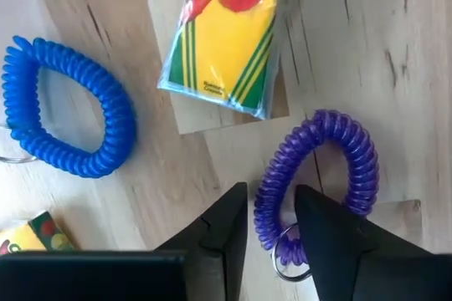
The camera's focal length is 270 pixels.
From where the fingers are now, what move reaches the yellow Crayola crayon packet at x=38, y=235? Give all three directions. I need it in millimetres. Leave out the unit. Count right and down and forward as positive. (-91, 10, -10)
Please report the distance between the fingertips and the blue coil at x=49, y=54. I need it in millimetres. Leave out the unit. 91
